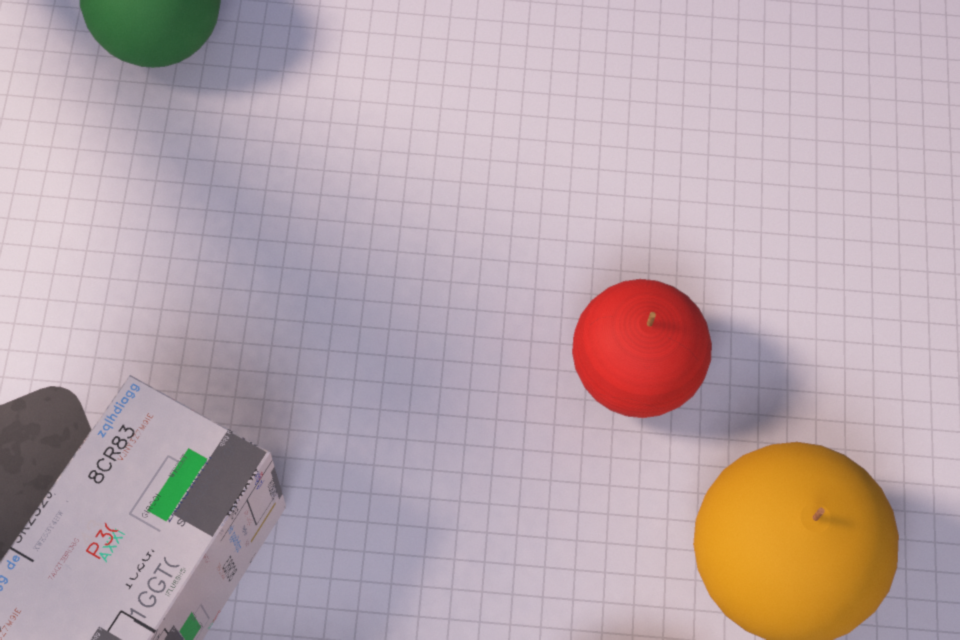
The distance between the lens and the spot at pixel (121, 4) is 747 millimeters.
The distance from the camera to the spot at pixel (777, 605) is 643 millimeters.
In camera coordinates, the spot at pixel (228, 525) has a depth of 639 millimeters.
